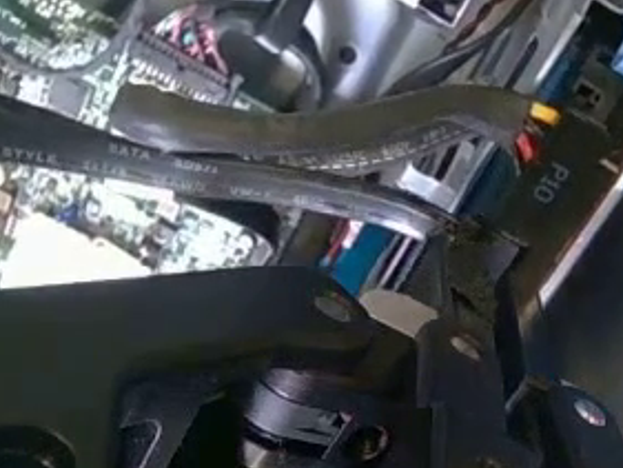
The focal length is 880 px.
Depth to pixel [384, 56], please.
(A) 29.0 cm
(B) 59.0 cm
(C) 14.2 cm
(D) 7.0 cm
A
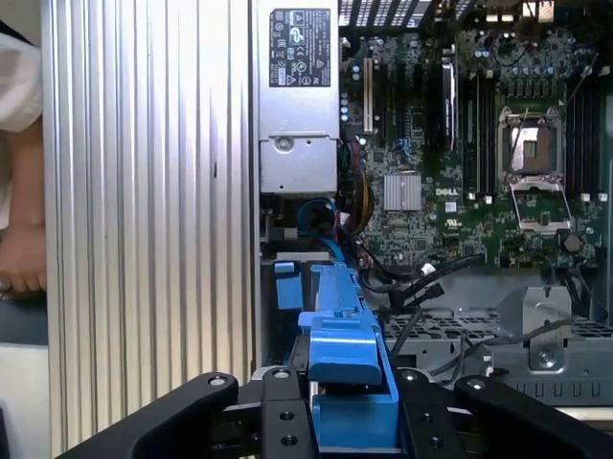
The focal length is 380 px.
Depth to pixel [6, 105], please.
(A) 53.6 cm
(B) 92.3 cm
A
